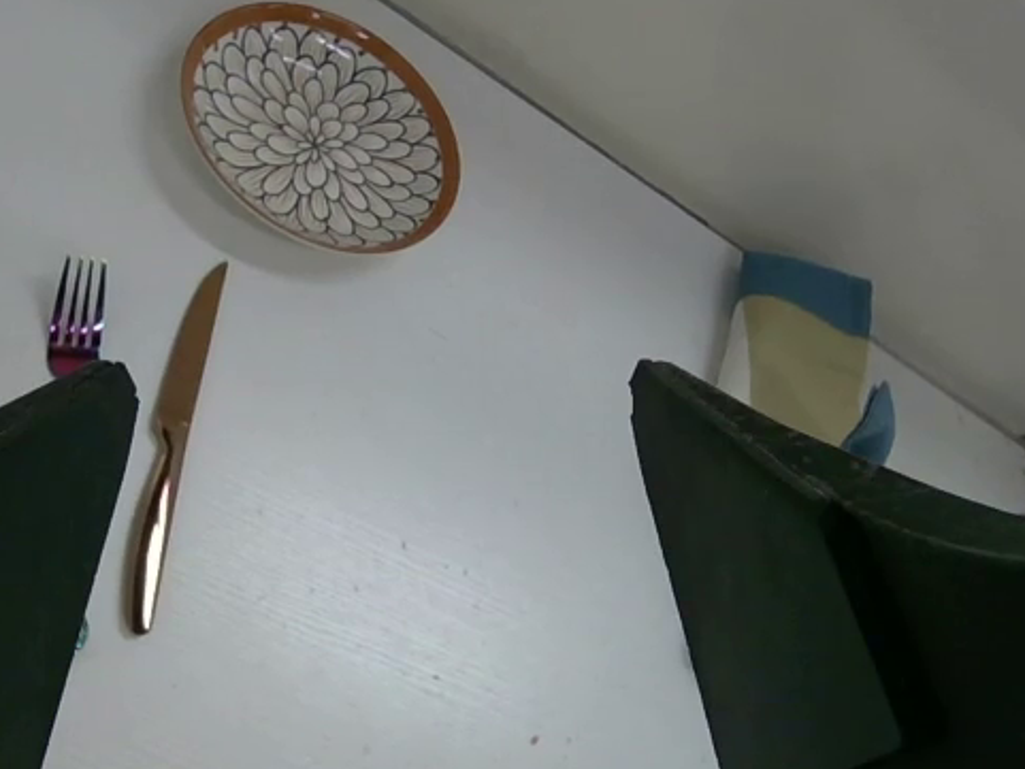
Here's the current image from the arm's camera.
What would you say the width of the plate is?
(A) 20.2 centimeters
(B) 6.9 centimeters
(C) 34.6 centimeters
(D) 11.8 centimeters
A
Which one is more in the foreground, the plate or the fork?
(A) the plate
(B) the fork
B
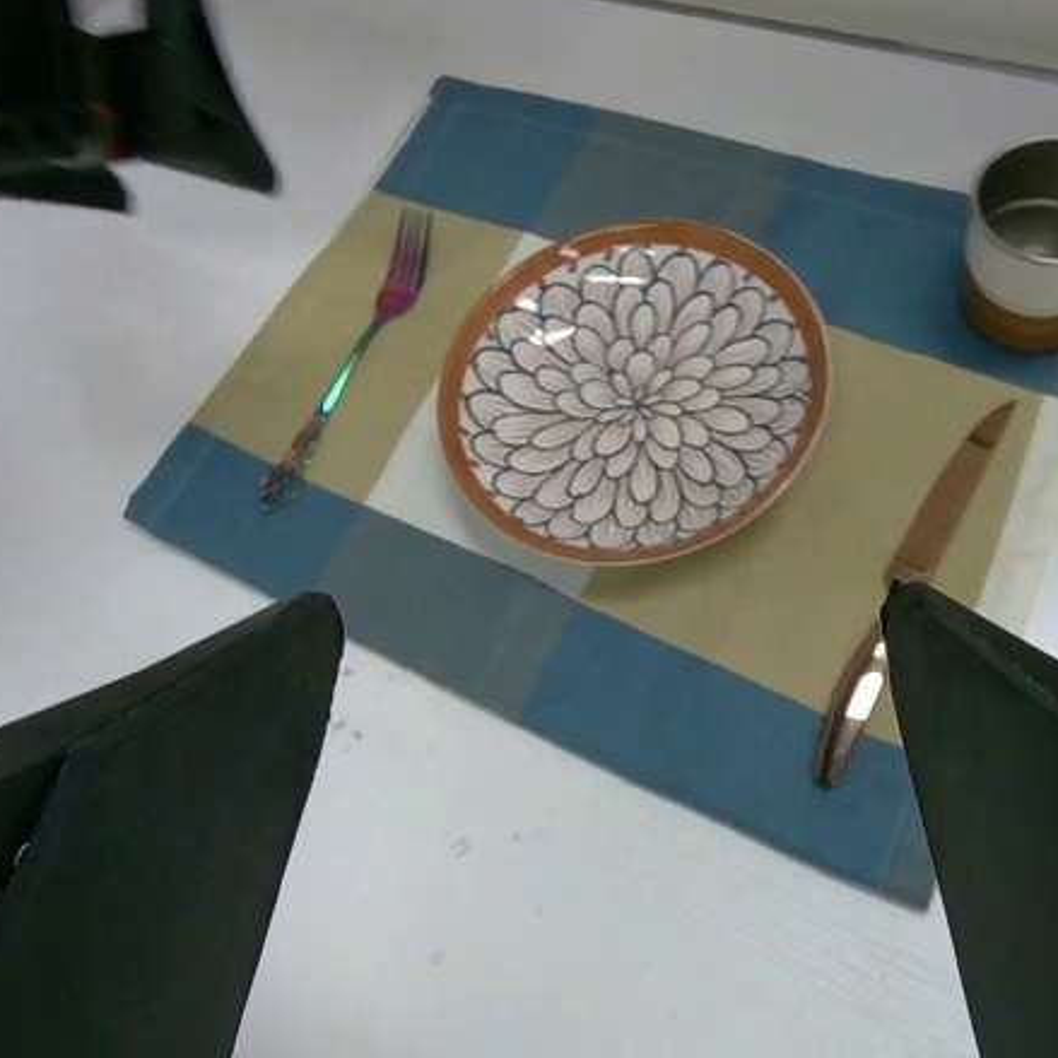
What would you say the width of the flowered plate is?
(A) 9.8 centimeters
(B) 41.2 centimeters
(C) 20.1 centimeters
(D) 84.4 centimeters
C
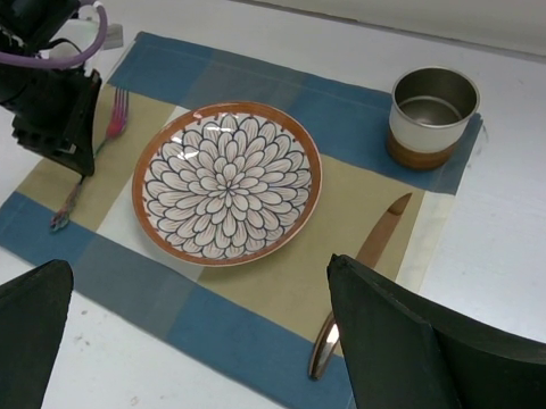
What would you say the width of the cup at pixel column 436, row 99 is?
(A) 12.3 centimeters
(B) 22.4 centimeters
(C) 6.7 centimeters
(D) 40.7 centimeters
C
